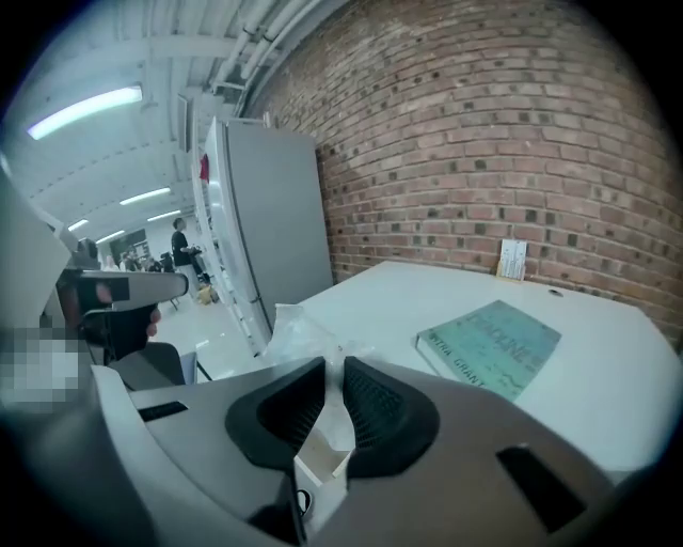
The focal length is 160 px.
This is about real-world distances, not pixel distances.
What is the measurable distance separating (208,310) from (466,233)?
10.853 feet

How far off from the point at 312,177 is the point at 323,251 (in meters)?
0.450

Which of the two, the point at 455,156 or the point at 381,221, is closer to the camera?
the point at 455,156

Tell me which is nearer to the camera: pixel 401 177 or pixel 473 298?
pixel 473 298

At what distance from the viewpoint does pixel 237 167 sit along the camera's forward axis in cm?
55.5

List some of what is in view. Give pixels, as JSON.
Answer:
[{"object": "crumpled clear wrapper", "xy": [302, 332]}]

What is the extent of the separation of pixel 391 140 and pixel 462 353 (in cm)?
84.7

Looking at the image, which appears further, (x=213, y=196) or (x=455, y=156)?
(x=213, y=196)

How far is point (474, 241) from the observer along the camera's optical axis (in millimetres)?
516

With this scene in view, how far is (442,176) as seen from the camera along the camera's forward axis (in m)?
0.514

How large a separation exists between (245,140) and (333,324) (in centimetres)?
85.8

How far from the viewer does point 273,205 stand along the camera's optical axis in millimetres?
720

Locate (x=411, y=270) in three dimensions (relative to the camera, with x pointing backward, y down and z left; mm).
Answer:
(-654, -39, -322)

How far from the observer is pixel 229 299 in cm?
111.9

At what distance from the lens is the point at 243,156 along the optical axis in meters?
0.559

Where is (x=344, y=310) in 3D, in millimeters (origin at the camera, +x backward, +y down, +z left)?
(-446, 85, -22)

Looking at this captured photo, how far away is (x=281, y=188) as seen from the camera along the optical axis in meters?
0.727

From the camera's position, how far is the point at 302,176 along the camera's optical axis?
0.795m
